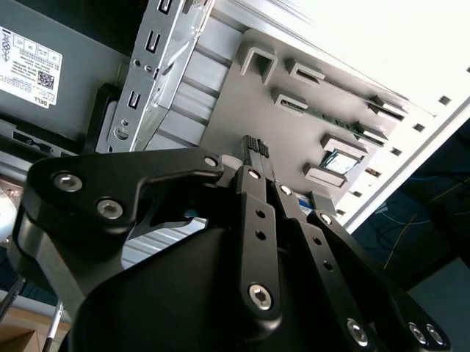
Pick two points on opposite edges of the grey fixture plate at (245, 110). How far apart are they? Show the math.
Real size ≈ 21.3 cm
Edge pixels: (223, 86), (372, 155)
Size in pixels = sqrt((372 - 223)^2 + (155 - 86)^2) = 164 px
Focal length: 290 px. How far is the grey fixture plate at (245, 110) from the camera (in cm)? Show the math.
Distance from the camera = focal length * real size / size in pixels = 290 * 21.3 / 164 = 37.7 cm
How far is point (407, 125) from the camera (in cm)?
36.3
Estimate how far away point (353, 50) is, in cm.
31.9
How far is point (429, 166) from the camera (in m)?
1.277
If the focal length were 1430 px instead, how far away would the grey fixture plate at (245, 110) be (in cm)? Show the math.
Distance from the camera = focal length * real size / size in pixels = 1430 * 21.3 / 164 = 185.7 cm
